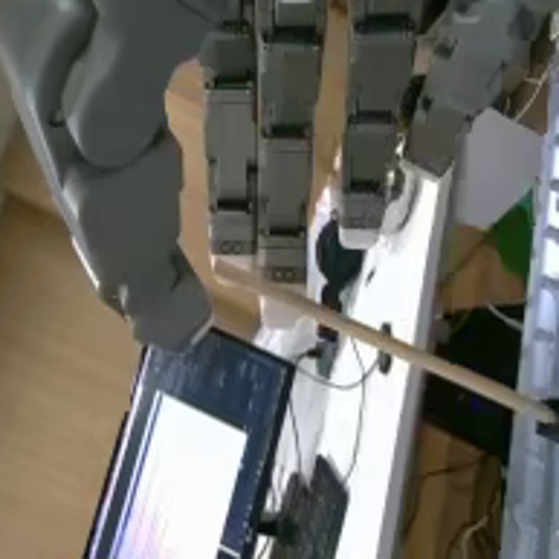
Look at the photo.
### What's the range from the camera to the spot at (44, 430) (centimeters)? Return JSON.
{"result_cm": 235}

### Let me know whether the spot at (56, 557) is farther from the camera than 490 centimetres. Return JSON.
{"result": false}

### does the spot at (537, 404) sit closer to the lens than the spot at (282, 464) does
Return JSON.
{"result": true}

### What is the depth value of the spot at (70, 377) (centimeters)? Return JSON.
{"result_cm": 242}

